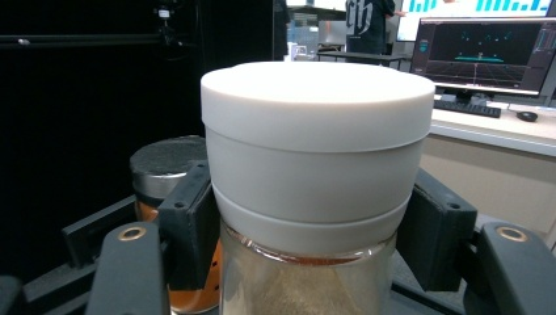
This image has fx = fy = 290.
Distance of the point at (194, 54) from the lens?
1.37 m
How far off is the point at (290, 252) from whoever took this picture?
0.06 m
Need the camera-distance difference: the point at (502, 63) minus the point at (169, 45).
0.70 m
How much distance lies between the point at (181, 25) and the white-lidded jar at (315, 190), point to point?
1.38 m
